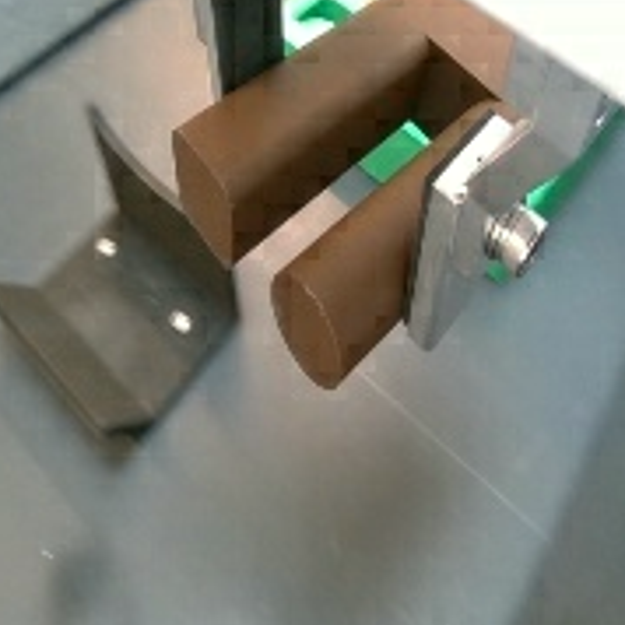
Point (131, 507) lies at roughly 30.7 cm from the camera.
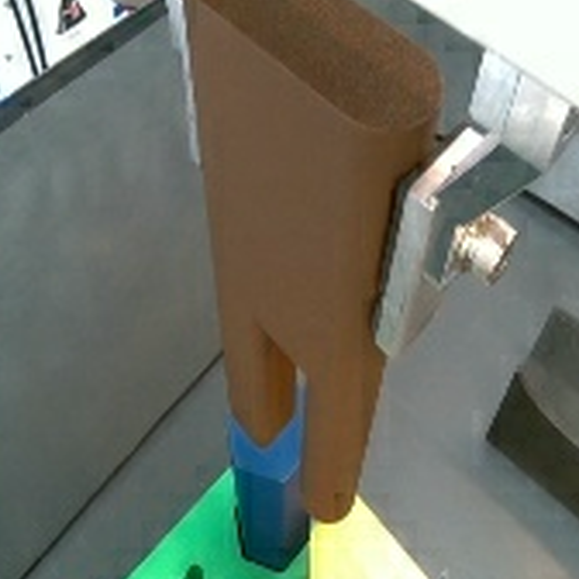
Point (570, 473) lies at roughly 40.2 cm from the camera.
